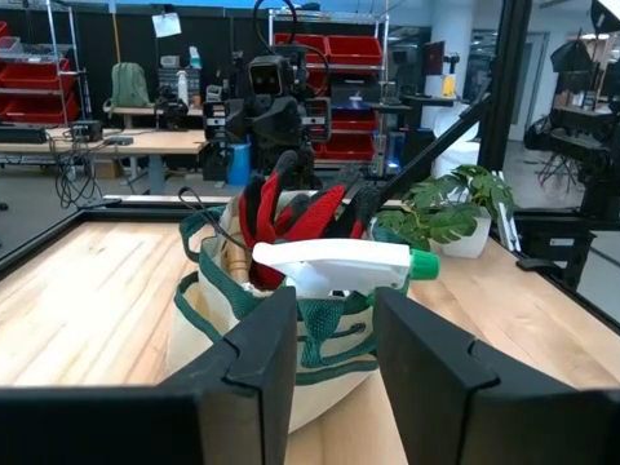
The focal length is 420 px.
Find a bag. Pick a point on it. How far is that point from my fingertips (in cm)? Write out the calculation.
Where the fingertips would meet: pixel (338, 309), depth: about 11.0 cm
Bag: pixel (131, 96), depth: about 408.9 cm
Ahead = object depth - fingertip depth = 408.9 - 11.0 = 397.9 cm
Right of the fingertips: about -166.3 cm
Down from the fingertips: about -139.8 cm
Distance = sqrt(ahead^2 + right^2 + down^2) = sqrt(397.9^2 + (-166.3)^2 + (-139.8)^2) = 453.3 cm
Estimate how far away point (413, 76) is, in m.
4.32
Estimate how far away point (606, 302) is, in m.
2.26
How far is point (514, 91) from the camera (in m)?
0.69
